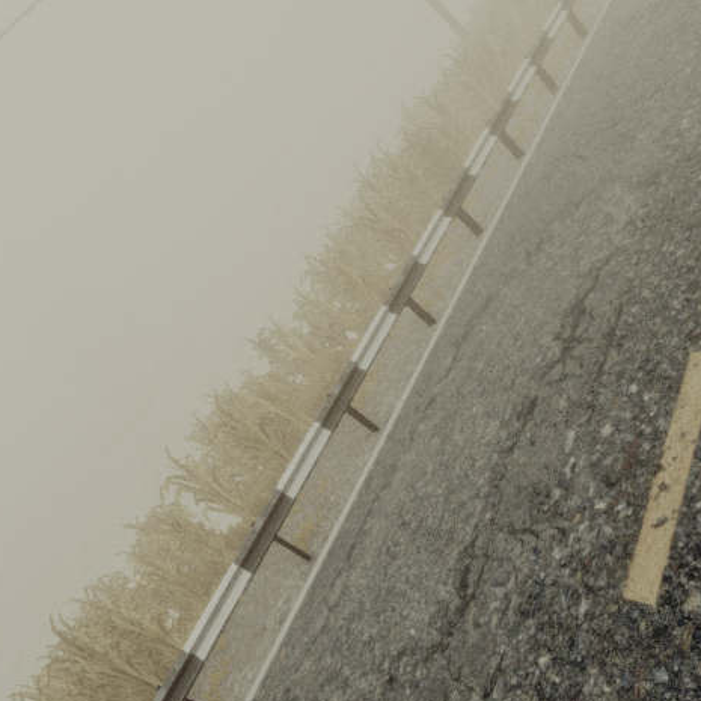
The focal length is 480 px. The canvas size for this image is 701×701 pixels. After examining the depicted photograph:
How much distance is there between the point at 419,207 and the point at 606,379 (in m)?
7.86

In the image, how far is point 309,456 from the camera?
238 inches

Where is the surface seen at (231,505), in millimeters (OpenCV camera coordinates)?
(-2163, 2818, 8338)

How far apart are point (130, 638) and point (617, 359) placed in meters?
6.79

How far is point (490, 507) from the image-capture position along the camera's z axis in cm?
394

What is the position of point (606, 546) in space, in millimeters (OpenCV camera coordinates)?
(1572, 1221, 2994)

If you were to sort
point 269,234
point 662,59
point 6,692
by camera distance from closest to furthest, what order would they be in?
1. point 662,59
2. point 6,692
3. point 269,234

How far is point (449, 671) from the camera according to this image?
3187mm

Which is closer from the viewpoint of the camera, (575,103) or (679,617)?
(679,617)

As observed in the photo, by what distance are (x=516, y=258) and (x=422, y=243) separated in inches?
59.1

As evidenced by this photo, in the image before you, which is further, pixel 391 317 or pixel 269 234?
pixel 269 234

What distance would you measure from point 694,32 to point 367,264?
6.04 m

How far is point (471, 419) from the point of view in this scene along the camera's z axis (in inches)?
196

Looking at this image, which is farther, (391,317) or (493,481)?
(391,317)

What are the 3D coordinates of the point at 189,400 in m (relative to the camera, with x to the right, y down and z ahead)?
(-11.25, 3.53, 32.51)

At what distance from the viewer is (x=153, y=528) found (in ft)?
29.5

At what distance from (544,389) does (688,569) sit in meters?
1.98

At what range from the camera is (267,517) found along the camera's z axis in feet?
18.2

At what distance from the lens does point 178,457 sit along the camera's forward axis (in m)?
22.2

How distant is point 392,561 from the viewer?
4438mm

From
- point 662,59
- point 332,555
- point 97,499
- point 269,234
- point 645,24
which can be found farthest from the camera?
point 269,234
